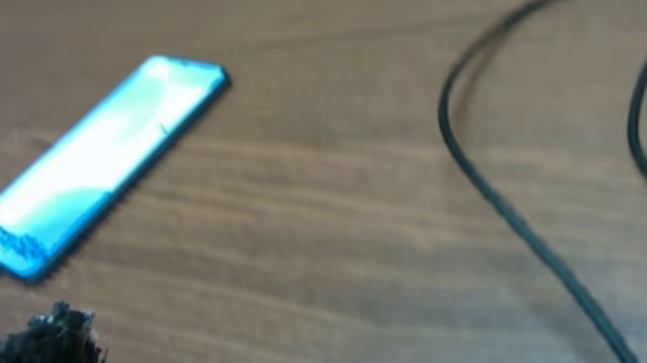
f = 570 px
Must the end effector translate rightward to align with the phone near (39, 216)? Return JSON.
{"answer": false}
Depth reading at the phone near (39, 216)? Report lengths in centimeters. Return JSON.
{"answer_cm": 29.8}
